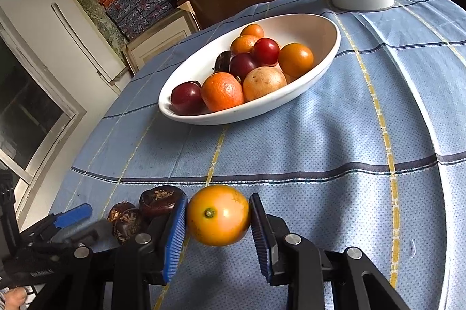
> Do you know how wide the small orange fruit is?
32 millimetres
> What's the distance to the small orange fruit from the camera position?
97 millimetres
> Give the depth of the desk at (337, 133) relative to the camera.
151 millimetres
